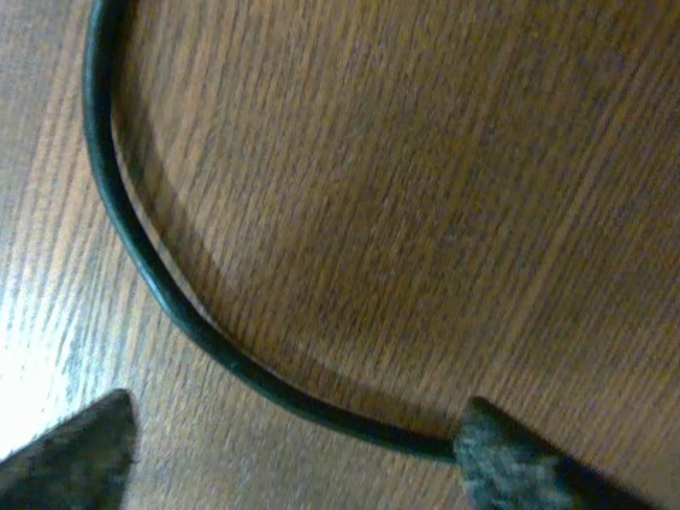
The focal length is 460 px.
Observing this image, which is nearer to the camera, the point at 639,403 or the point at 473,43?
the point at 473,43

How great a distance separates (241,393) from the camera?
11.6 cm

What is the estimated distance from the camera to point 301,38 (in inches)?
3.83

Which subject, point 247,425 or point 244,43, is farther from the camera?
point 247,425

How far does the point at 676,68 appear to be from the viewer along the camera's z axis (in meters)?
0.102

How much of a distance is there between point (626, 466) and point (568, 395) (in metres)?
0.027

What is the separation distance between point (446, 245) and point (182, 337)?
68mm

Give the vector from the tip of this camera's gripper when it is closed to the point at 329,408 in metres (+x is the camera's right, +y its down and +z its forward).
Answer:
(0.005, 0.005, 0.022)

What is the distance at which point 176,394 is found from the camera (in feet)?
0.379

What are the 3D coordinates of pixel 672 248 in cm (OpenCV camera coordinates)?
(7.7, -0.1, 11.1)

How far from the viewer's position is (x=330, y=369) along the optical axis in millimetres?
115

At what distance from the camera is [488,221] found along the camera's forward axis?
0.355ft

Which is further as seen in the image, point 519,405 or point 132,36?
point 519,405

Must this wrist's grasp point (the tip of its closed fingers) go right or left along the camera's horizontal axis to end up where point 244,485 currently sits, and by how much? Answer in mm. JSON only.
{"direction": "left", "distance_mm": 18}

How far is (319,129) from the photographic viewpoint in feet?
0.334

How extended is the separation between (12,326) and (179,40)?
81 mm

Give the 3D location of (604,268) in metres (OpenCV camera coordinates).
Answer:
(0.062, 0.003, 0.112)

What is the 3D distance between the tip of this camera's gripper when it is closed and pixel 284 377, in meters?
0.022

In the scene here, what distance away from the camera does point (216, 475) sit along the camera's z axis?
121 mm

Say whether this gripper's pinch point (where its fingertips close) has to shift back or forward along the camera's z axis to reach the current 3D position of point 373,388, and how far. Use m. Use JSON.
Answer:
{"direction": "forward", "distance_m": 0.022}

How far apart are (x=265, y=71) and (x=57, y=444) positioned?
0.080 meters

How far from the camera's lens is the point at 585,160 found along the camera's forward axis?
106 mm

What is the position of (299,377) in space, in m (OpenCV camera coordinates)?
(-0.010, 0.031, 0.115)

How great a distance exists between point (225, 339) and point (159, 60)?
0.066 m

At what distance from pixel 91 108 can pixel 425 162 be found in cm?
7.4
